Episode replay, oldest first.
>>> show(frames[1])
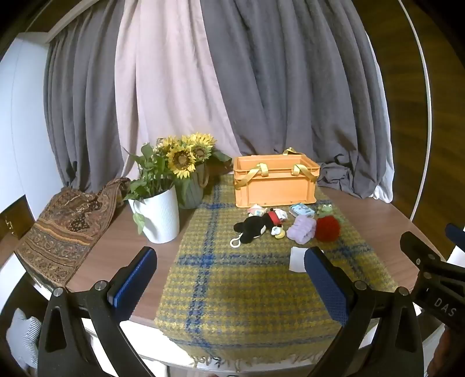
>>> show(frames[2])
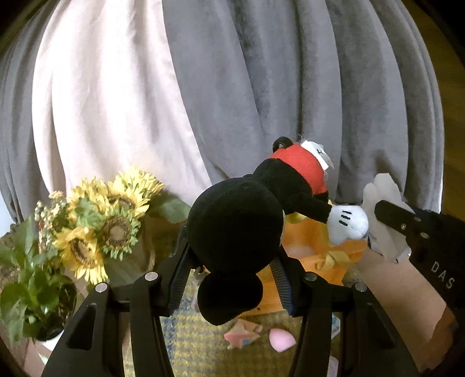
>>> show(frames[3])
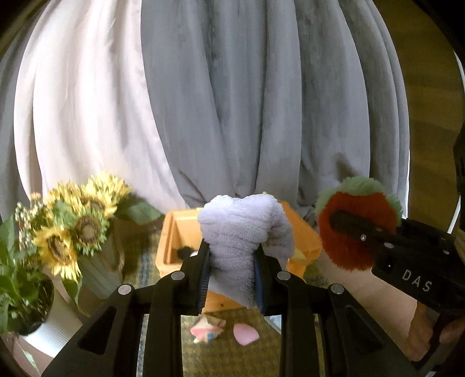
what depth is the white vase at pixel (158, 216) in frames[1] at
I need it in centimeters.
43.7 centimetres
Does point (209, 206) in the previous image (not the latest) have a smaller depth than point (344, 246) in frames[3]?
yes
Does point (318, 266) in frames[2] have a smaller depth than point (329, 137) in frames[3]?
yes
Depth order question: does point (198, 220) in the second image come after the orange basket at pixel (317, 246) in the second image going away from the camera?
no
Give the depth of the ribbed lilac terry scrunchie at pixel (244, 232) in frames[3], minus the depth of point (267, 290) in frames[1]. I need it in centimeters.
-21.4 centimetres
